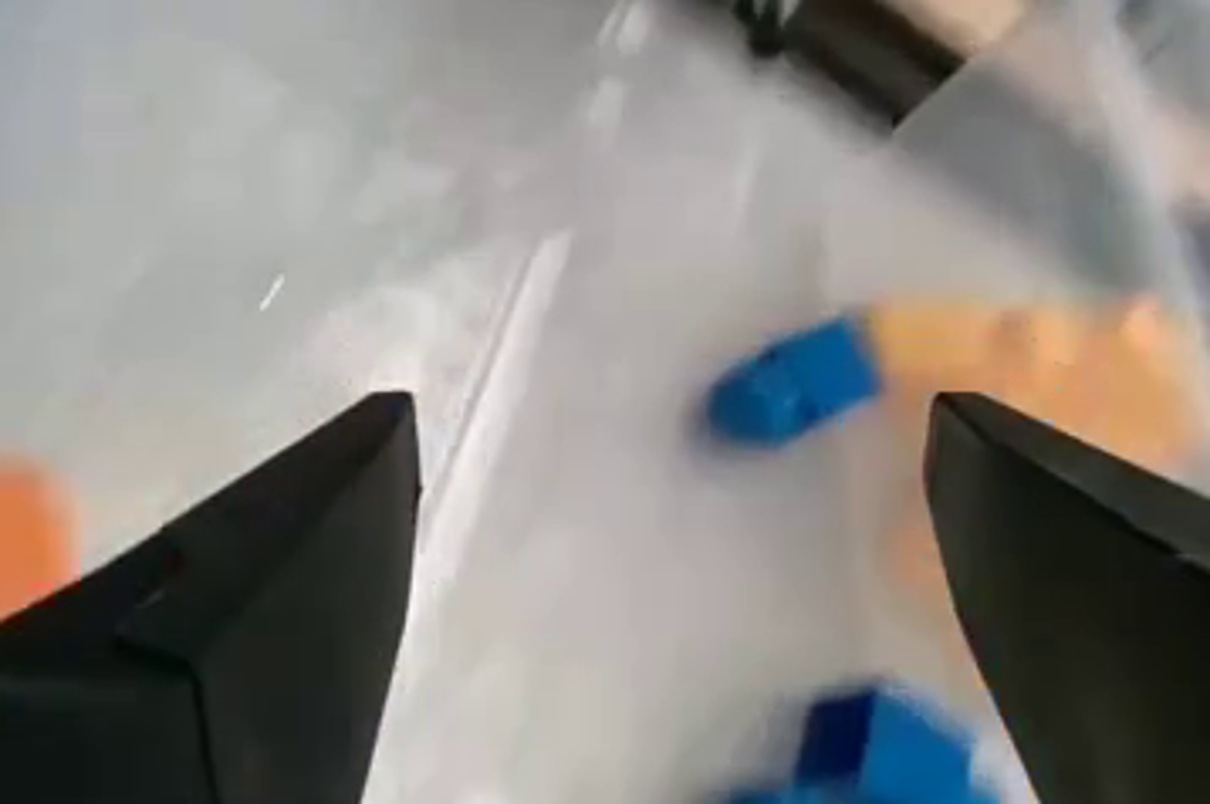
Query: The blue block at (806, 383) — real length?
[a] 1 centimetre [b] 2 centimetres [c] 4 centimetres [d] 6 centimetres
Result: d
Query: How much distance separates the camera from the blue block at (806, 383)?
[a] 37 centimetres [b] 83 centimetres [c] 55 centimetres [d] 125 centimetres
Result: a
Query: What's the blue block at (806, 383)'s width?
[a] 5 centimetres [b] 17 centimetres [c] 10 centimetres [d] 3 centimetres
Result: d
